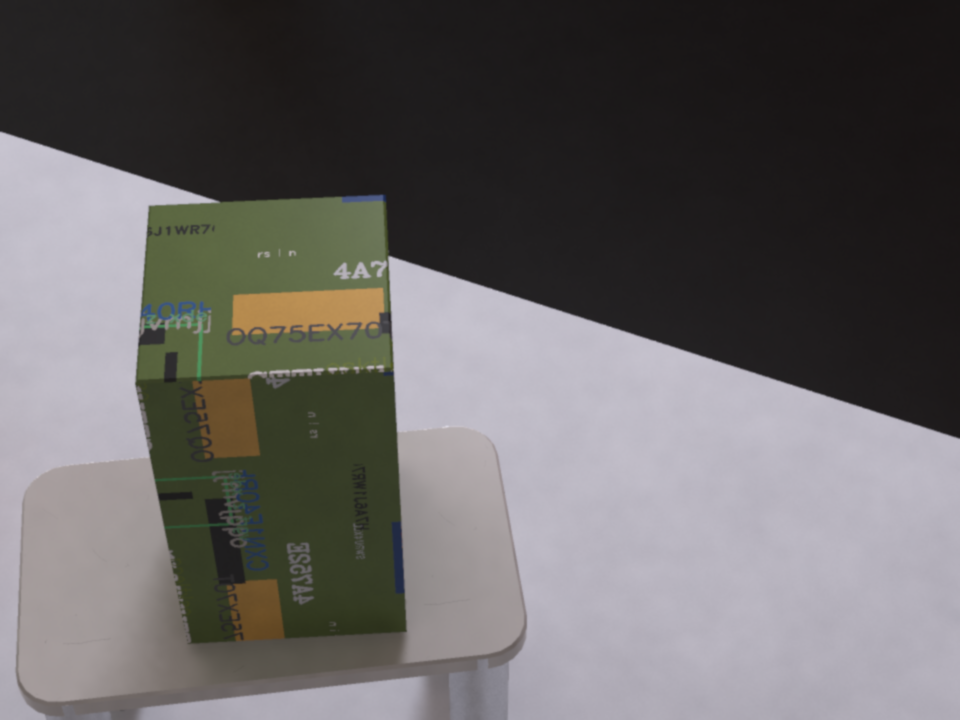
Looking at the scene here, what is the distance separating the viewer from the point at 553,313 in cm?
88.0

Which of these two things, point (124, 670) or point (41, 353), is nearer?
point (124, 670)

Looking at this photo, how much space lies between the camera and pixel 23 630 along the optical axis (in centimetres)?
60.7

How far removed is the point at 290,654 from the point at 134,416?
0.863 ft

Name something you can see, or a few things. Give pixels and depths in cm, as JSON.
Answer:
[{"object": "box", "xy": [274, 415], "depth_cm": 52.3}]

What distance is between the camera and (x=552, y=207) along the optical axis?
2.101 meters

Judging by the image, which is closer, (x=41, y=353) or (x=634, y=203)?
(x=41, y=353)

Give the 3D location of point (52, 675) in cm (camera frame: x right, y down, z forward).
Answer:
(-13.5, 10.0, 59.5)

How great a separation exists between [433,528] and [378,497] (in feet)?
0.275

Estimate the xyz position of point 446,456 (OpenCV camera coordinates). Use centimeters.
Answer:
(-1.2, 3.4, 65.6)

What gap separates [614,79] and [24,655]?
68.22 inches

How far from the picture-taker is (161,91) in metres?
2.236

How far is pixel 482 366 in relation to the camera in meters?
0.857

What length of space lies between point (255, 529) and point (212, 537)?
1.3 centimetres

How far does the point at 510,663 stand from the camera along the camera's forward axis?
0.750m

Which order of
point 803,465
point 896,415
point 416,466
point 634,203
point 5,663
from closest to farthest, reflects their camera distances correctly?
point 416,466 < point 5,663 < point 803,465 < point 896,415 < point 634,203

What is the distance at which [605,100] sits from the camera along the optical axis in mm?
2225

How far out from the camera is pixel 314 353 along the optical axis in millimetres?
517
